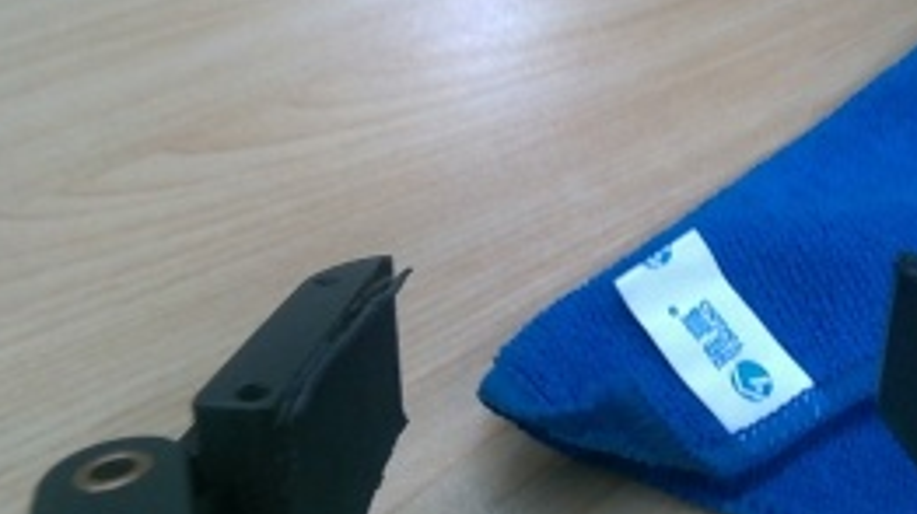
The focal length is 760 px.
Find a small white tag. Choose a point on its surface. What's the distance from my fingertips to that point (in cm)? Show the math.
Where the fingertips would meet: at (629, 312), depth: about 11.4 cm
Small white tag: at (715, 340), depth: about 13.7 cm
Forward = object depth - fingertip depth = 13.7 - 11.4 = 2.3 cm
Right of the fingertips: about 1.8 cm
Down from the fingertips: about 0.7 cm
Distance = sqrt(forward^2 + right^2 + down^2) = sqrt(2.3^2 + 1.8^2 + 0.7^2) = 3.0 cm
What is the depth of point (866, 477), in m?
0.13
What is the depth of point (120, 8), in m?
0.20
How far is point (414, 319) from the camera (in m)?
0.15
